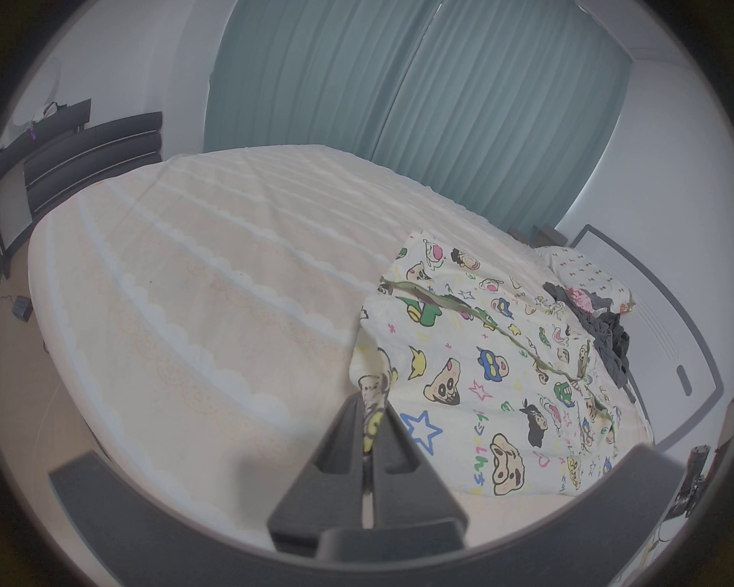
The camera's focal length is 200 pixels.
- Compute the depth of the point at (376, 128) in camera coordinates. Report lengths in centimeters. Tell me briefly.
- Seen from the camera, the point at (376, 128) lies at a depth of 115.3 cm.
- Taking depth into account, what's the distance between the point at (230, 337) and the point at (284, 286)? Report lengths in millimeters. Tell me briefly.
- The 3D distance between the point at (230, 337) and the point at (284, 286) comes to 70 mm.
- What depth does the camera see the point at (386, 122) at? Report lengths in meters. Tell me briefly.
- The point at (386, 122) has a depth from the camera of 1.116 m.
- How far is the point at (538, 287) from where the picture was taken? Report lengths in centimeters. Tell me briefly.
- The point at (538, 287) sits 52.6 cm from the camera.
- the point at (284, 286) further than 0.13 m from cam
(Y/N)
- Y
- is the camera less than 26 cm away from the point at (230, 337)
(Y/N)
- Y
